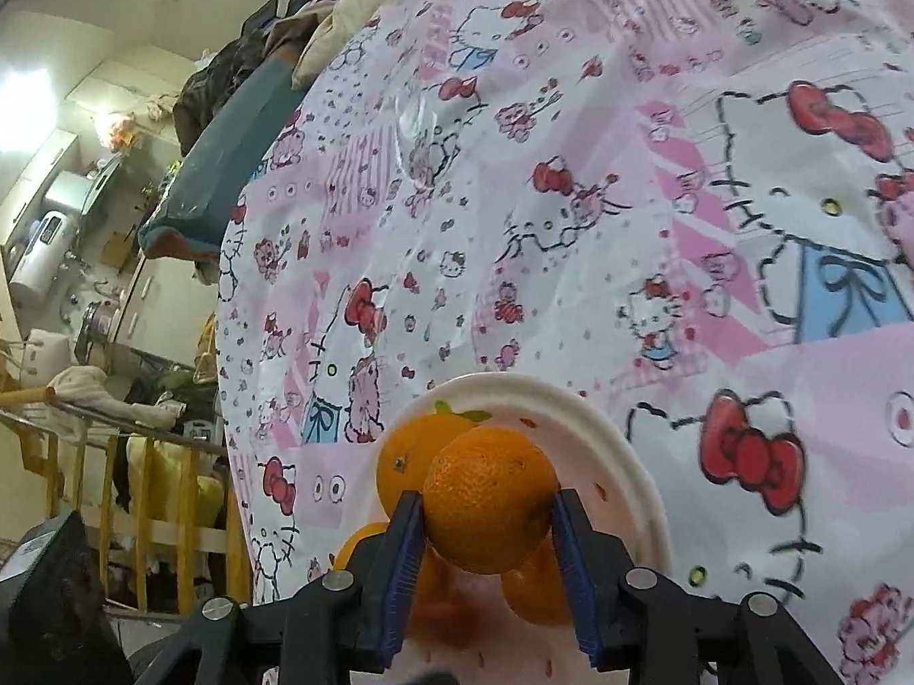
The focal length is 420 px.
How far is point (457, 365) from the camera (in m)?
0.222
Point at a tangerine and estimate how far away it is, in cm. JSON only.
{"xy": [490, 488], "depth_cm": 10.8}
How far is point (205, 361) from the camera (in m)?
1.740
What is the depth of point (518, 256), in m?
0.211
